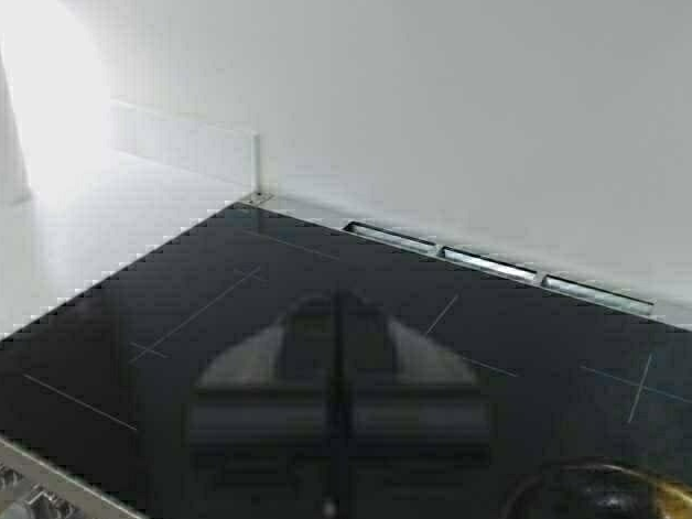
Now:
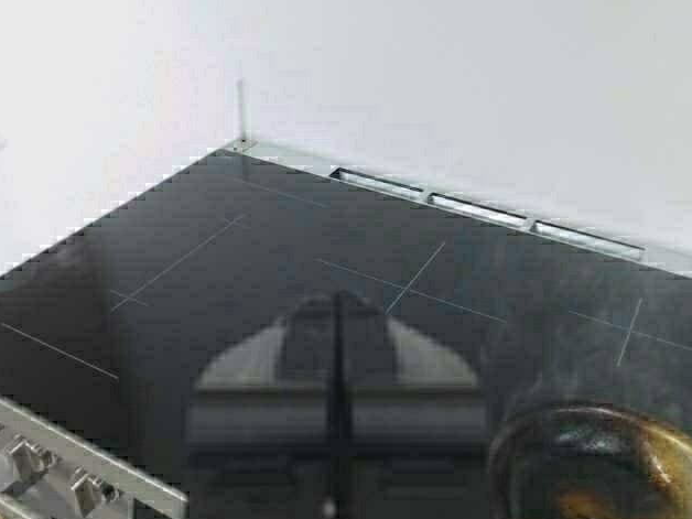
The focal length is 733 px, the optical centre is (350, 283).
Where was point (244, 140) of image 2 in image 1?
[259, 193]
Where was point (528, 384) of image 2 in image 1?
[539, 438]
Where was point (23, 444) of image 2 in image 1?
[42, 495]
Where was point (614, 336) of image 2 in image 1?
[624, 391]
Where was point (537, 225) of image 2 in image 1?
[547, 279]
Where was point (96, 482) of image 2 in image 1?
out of view
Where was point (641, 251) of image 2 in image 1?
[649, 306]
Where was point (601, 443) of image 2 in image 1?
[614, 500]
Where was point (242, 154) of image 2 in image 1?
[258, 207]
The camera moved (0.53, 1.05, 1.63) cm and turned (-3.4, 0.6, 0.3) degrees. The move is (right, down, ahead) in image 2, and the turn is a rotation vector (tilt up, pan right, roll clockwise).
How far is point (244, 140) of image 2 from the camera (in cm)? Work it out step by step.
Match in image 1: (259, 193)
Lens distortion: small
Without the rotation = (259, 193) rotated by (3.4, -0.6, -0.3) degrees = (250, 149)
Shift in y = 149 - 140 = 9 px, too small to triangulate
Depth: about 104.9 cm
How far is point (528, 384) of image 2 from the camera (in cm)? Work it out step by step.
Match in image 1: (539, 438)
Lens distortion: small
Without the rotation = (539, 438) rotated by (3.4, -0.6, -0.3) degrees = (530, 392)
Shift in y = 392 - 384 = 8 px, too small to triangulate
Depth: about 65.9 cm
